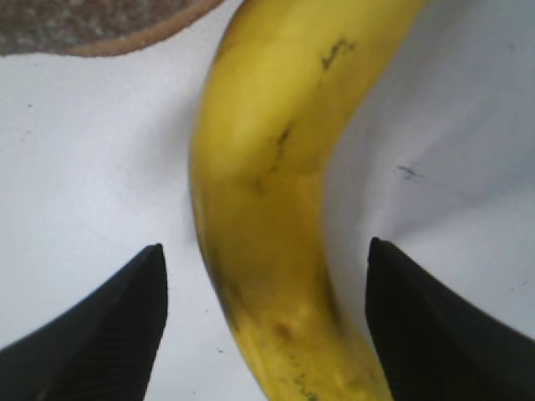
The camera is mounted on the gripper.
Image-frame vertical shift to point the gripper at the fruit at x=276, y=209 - up
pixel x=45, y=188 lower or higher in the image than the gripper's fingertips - higher
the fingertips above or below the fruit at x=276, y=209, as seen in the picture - below
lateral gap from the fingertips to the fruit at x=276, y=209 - right: 2 mm
